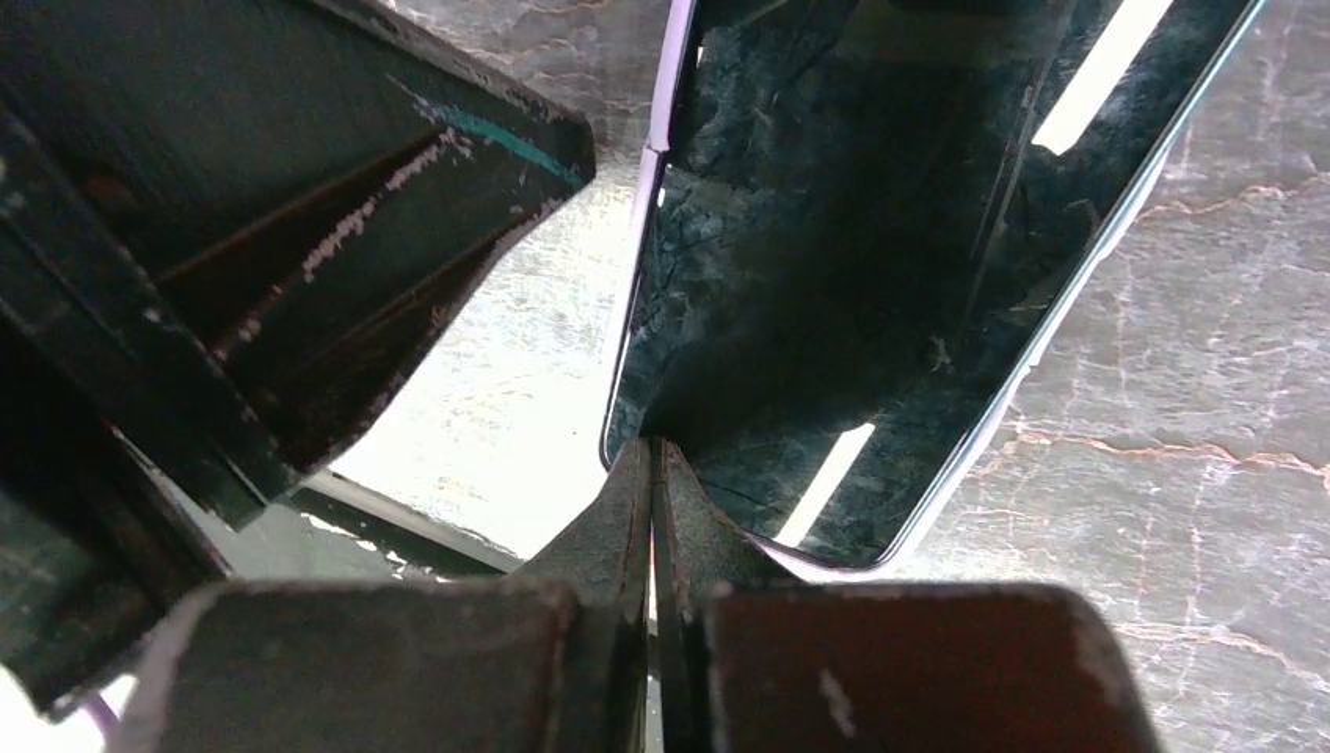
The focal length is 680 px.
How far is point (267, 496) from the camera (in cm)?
8.1
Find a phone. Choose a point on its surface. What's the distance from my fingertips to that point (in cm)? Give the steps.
Where the fingertips would meet: at (652, 458), depth: about 14.9 cm
Phone: at (902, 157), depth: about 10.5 cm
Ahead = object depth - fingertip depth = 10.5 - 14.9 = -4.4 cm
Right of the fingertips: about 3.9 cm
Down from the fingertips: about -5.2 cm
Distance = sqrt(ahead^2 + right^2 + down^2) = sqrt((-4.4)^2 + 3.9^2 + (-5.2)^2) = 7.8 cm
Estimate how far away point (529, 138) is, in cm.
11.0
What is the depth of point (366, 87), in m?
0.083
